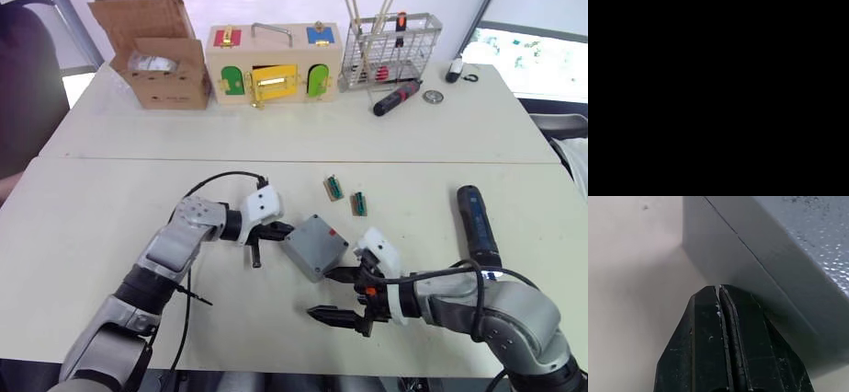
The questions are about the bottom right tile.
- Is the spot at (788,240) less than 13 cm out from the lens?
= Yep.
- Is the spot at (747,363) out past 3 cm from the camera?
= Yep.
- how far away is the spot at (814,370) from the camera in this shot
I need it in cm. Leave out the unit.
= 8.5
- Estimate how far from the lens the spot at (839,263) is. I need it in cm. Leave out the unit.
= 6.8
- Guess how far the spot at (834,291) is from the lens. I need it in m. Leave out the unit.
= 0.066
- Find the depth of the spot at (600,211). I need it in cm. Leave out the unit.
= 12.9
